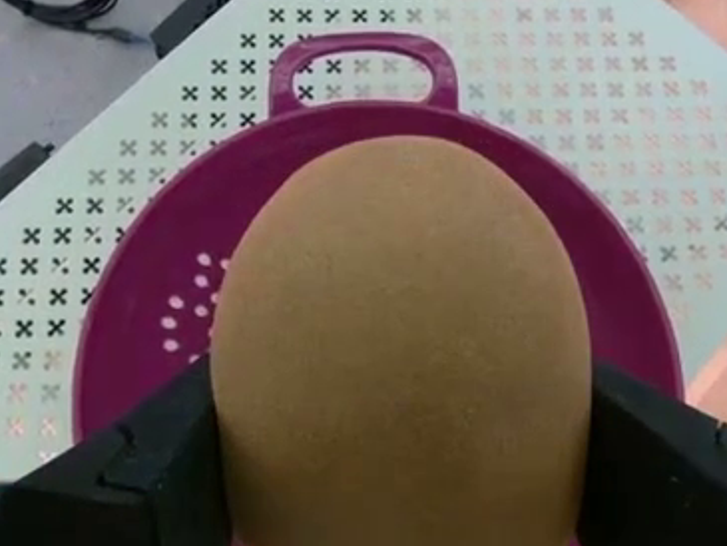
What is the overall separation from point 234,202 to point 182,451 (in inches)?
5.04

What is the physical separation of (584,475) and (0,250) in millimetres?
217

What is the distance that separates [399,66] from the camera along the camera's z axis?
247mm

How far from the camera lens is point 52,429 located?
0.218m

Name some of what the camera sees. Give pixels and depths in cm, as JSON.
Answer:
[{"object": "purple colander", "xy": [142, 335], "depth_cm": 18.1}, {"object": "brown-green oval fruit", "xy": [395, 375], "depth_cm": 7.4}]

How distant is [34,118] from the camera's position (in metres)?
1.241

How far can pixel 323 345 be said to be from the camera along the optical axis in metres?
0.075

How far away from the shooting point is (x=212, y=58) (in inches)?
9.65

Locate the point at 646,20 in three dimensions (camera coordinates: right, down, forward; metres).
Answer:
(0.113, -0.101, 0.259)

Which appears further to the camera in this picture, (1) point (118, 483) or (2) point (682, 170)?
(2) point (682, 170)

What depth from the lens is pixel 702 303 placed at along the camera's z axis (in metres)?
0.235

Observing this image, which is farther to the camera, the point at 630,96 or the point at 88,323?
the point at 630,96

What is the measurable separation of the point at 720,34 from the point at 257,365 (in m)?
0.474

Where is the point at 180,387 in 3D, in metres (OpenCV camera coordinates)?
(-0.025, 0.015, 0.086)

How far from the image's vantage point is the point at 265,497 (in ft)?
0.256

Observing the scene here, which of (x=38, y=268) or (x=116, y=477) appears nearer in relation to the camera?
(x=116, y=477)

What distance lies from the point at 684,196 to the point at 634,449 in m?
0.194

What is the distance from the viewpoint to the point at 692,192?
9.62 inches
